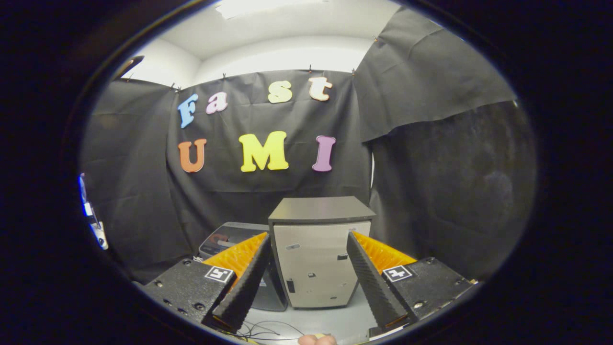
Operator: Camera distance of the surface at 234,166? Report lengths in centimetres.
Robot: 61.5 cm
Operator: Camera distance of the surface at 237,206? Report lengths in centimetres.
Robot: 64.2 cm
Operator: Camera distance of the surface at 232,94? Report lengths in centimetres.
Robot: 56.1 cm
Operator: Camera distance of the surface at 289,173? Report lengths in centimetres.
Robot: 63.8 cm
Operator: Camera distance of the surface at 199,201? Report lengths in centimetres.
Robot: 61.9 cm
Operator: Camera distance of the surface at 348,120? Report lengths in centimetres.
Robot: 63.9 cm
